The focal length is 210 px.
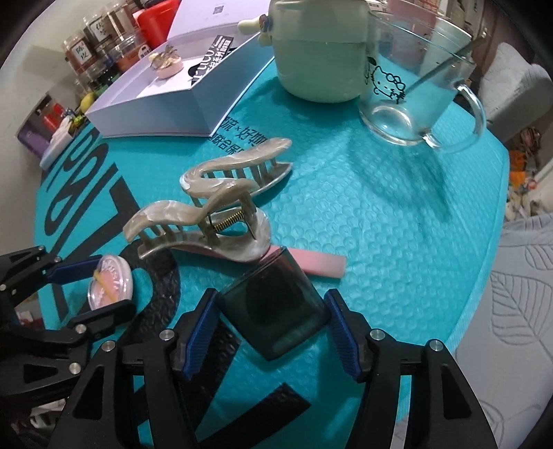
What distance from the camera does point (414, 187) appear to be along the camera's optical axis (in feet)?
0.465

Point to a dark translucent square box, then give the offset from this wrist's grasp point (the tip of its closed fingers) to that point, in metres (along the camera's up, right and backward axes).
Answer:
[272, 317], offset (-0.005, -0.001, 0.027)

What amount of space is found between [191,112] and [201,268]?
13.5 cm

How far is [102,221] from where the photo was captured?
0.557 ft

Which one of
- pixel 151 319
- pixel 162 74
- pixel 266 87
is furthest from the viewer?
pixel 162 74

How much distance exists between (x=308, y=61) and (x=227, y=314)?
0.651ft

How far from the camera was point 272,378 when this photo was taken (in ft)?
0.363

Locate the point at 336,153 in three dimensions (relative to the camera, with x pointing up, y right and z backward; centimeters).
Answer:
(6.8, 5.3, -16.0)

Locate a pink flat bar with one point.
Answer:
(321,264)

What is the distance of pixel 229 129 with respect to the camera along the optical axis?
184mm

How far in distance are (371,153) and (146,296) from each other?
21.6 centimetres

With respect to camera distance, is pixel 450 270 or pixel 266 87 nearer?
pixel 450 270

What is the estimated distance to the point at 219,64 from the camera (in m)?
0.146

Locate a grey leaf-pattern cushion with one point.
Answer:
[518, 311]

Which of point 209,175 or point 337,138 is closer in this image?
point 209,175

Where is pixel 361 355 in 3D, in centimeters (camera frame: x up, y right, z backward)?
(-4.5, 3.3, -6.5)

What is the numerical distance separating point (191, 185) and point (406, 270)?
0.147 m

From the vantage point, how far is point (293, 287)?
0.106 m

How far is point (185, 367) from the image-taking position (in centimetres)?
6.1

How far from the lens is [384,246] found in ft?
0.427
